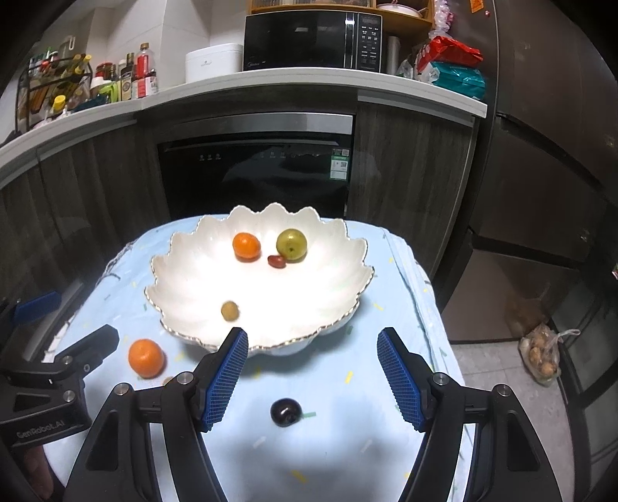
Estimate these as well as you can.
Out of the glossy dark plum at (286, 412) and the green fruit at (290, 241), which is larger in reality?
the green fruit
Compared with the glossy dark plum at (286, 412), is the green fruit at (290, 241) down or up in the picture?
up
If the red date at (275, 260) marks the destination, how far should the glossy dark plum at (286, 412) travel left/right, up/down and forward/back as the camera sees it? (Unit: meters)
left: 0.032 metres, then up: 0.136 metres, then forward: 0.175 metres
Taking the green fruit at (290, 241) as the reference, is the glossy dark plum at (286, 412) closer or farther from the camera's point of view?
closer
